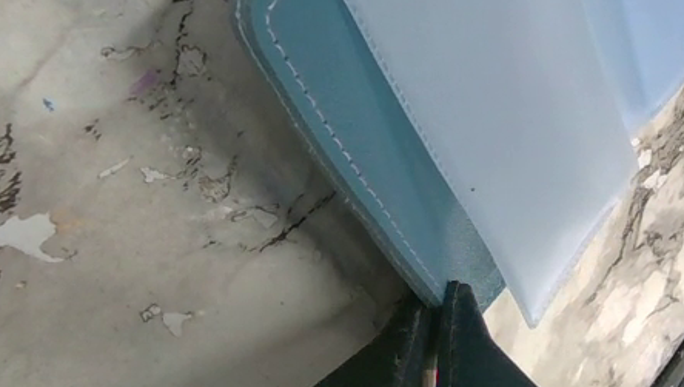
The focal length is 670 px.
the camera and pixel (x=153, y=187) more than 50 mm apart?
yep
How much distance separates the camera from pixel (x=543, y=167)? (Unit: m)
The depth is 0.142 m.
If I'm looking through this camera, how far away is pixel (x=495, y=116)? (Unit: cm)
Estimated at 13.0 cm.
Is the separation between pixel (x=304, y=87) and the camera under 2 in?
nope
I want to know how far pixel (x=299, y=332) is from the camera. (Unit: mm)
Somewhere near 136 mm.
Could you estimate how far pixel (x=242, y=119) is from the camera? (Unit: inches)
I'd estimate 4.7 in.
